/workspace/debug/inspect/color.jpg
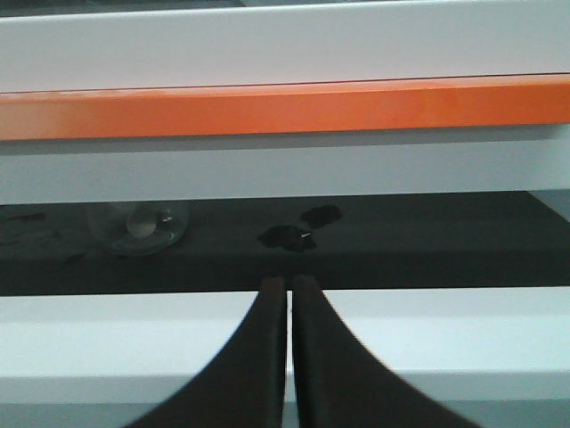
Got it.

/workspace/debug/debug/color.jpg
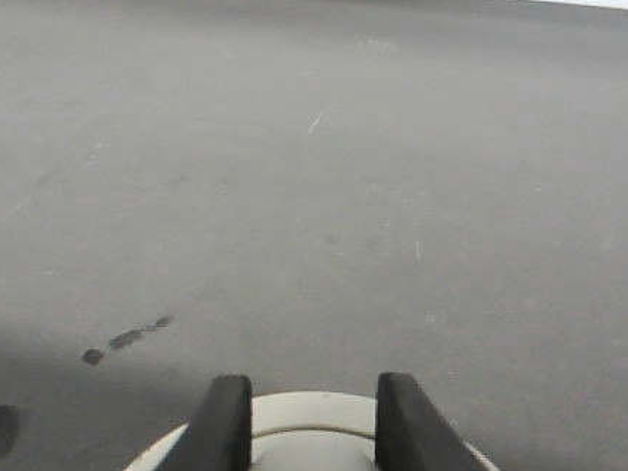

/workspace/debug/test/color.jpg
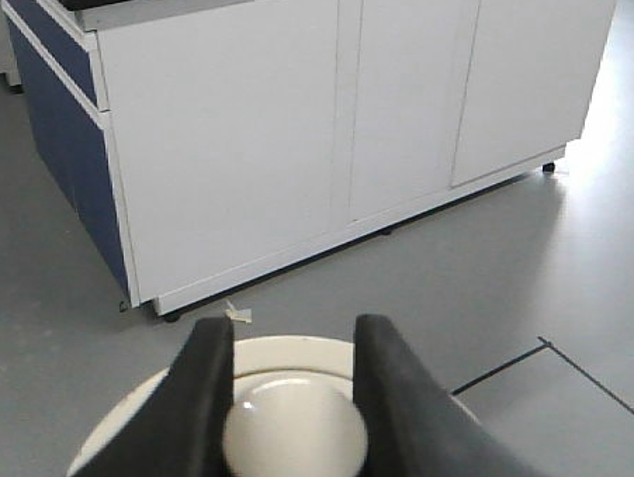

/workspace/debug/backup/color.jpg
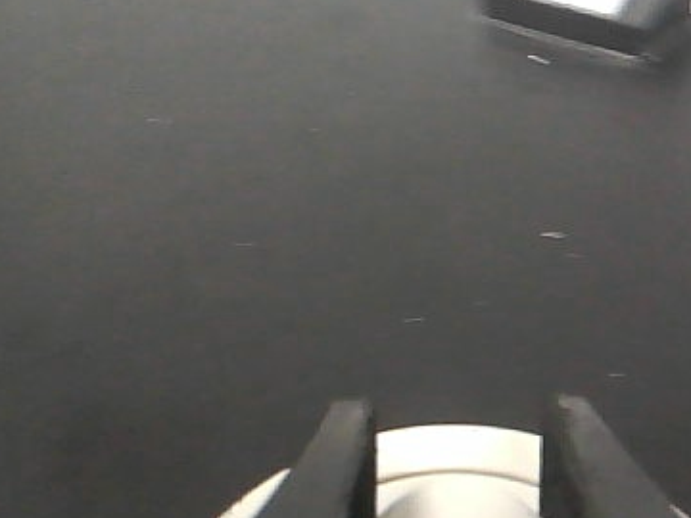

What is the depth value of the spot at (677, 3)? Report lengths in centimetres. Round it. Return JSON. {"result_cm": 67}
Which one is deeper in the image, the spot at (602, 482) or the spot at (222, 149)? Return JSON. {"result": "spot at (222, 149)"}
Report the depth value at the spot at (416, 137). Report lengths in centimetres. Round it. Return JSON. {"result_cm": 61}
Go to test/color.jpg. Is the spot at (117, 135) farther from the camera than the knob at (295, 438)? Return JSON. {"result": true}
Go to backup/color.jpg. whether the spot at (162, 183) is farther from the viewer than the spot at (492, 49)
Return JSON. {"result": false}
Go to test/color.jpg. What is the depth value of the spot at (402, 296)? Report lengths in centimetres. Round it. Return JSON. {"result_cm": 166}
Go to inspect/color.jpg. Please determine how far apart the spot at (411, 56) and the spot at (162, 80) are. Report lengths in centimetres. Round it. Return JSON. {"result_cm": 13}
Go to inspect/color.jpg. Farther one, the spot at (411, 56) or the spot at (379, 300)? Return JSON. {"result": "spot at (379, 300)"}
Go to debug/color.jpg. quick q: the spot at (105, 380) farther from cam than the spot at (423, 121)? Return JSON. {"result": false}
